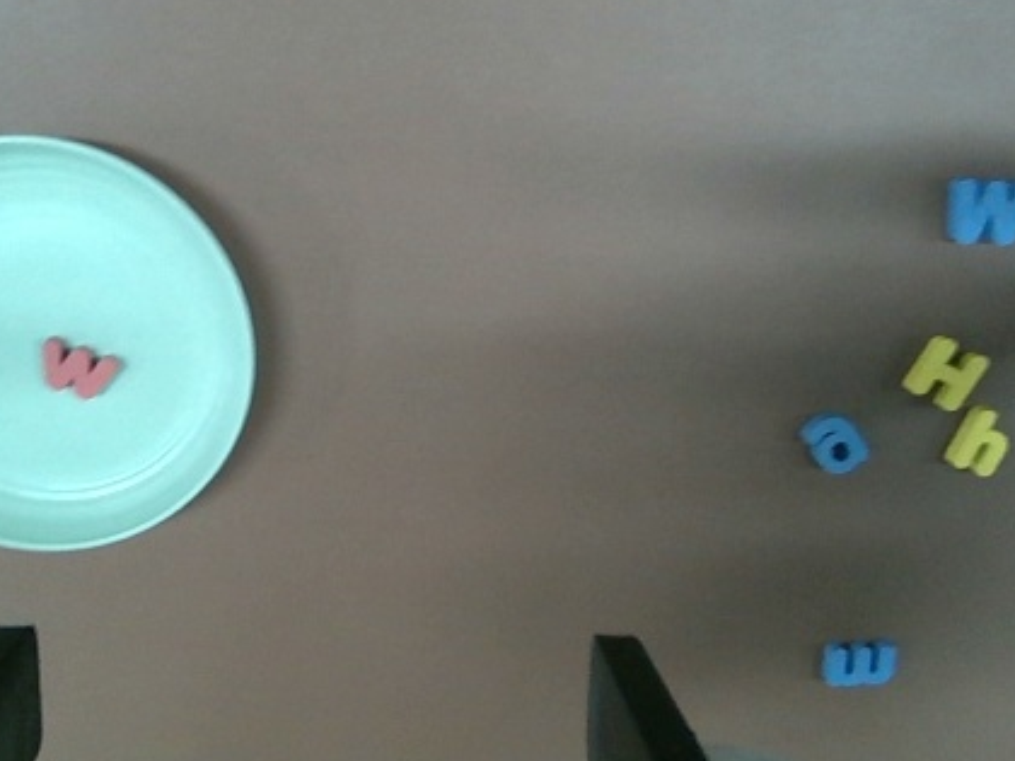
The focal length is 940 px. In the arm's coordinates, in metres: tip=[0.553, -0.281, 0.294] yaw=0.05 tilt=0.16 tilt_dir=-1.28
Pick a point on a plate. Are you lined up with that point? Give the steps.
Plate: pixel (37, 334)
Where the gripper would land: (329, 306)
Error right in the image ≈ -0.141 m
Error up in the image ≈ -0.009 m
Image right, in the arm's axes = (cos(yaw), sin(yaw)) = (cos(0.05), sin(0.05)) = (0.999, 0.050)
Image up, in the arm's axes = (-sin(yaw), cos(yaw)) = (-0.050, 0.999)
Move = error right * image right + error up * image up = -0.141 * (0.999, 0.050) + (-0.009) * (-0.050, 0.999) = (-0.140, -0.016) m
Goal = tip + move = (0.553, -0.281) + (-0.140, -0.016) = (0.413, -0.297) m
Distance to move = sqrt((-0.140)^2 + (-0.016)^2) = 0.141 m
Lined up (within 0.02 m)? 0.141 >= 0.02, so no
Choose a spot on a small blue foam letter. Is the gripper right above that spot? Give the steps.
Small blue foam letter: pixel (992, 208)
Where the gripper would land: (329, 306)
Error right in the image ≈ 0.321 m
Error up in the image ≈ 0.042 m
Image right, in the arm's axes = (cos(yaw), sin(yaw)) = (cos(0.05), sin(0.05)) = (0.999, 0.050)
Image up, in the arm's axes = (-sin(yaw), cos(yaw)) = (-0.050, 0.999)
Move = error right * image right + error up * image up = 0.321 * (0.999, 0.050) + 0.042 * (-0.050, 0.999) = (0.319, 0.058) m
Goal = tip + move = (0.553, -0.281) + (0.319, 0.058) = (0.872, -0.223) m
Distance to move = sqrt(0.319^2 + 0.058^2) = 0.324 m
Lined up (within 0.02 m)? 0.324 >= 0.02, so no
